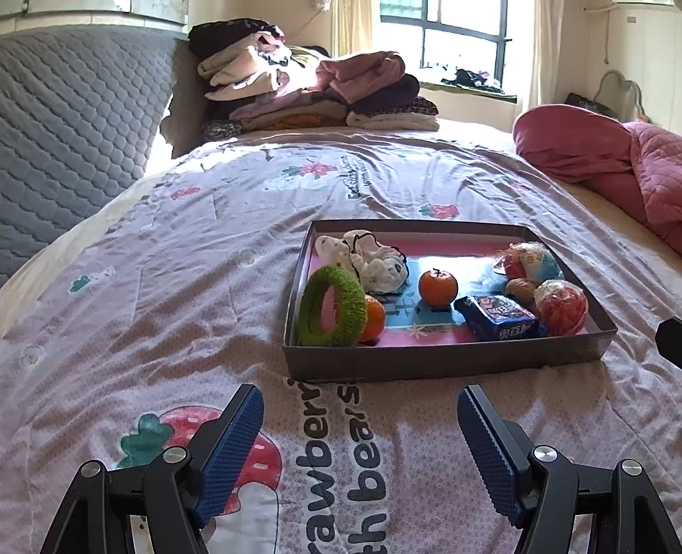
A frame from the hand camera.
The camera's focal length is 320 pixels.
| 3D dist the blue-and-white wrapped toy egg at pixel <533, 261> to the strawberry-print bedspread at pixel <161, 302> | 15.5 inches |
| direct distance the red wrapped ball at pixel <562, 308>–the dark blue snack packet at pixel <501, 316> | 2.3 inches |
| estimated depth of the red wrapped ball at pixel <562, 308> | 8.9 inches |
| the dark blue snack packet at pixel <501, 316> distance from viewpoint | 9.5 inches |
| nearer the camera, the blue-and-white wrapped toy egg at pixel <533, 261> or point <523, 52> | The blue-and-white wrapped toy egg at pixel <533, 261> |
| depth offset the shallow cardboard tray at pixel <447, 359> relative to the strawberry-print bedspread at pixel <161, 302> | -3.1 inches |
